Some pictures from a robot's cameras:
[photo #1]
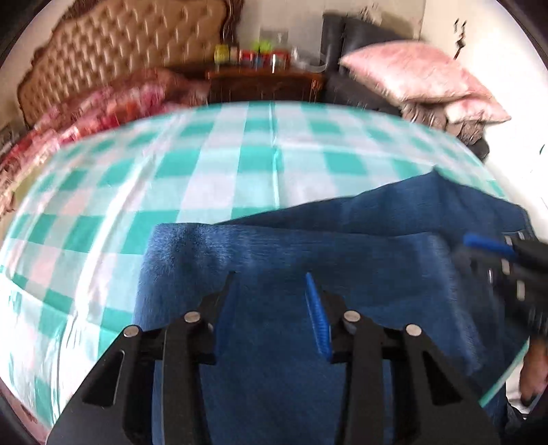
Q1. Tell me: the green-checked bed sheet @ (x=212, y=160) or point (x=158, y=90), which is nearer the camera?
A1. the green-checked bed sheet @ (x=212, y=160)

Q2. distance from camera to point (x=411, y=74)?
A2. approximately 48.9 centimeters

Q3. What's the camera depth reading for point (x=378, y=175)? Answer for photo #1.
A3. approximately 26.1 centimeters

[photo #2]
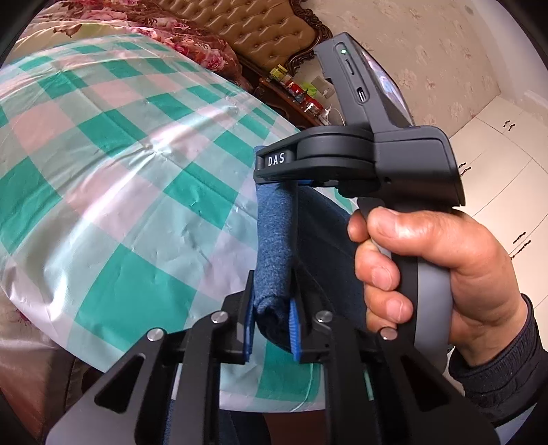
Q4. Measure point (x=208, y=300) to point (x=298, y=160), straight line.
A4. approximately 9.9 centimeters

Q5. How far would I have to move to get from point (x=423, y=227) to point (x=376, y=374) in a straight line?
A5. approximately 6.3 centimeters

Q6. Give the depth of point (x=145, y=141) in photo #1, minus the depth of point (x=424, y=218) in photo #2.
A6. 24.3 centimeters

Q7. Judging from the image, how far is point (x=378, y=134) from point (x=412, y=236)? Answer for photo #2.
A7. approximately 4.6 centimeters

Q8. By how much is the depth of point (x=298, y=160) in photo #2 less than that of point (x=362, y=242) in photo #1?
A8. 6.6 centimeters

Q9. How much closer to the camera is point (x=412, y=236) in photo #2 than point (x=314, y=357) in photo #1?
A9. 3.8 centimeters

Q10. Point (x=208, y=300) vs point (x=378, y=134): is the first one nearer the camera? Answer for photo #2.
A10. no

